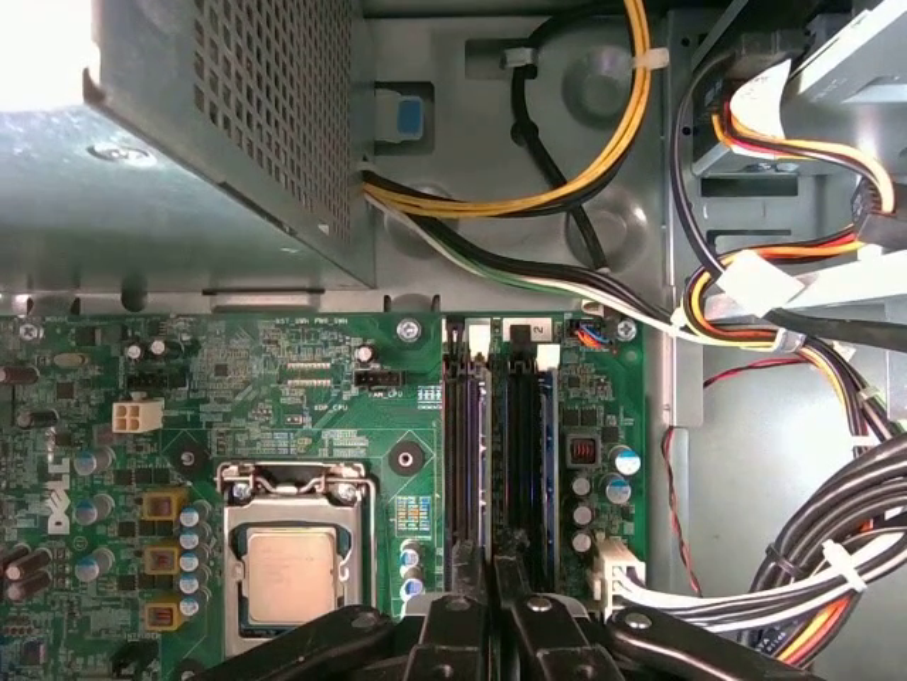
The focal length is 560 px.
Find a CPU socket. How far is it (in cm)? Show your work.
Location: (301, 556)
Edges: (226, 560), (375, 554)
Size in pixels = √((375 − 226)² + (560 − 554)²) = 149 px
Real size ≈ 4.9 cm
Depth = focal length × real size ÷ size in pixels = 560 × 4.9 ÷ 149 = 18.4 cm
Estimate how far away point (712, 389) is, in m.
0.200
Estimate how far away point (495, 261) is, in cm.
18.5
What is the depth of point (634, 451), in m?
0.186
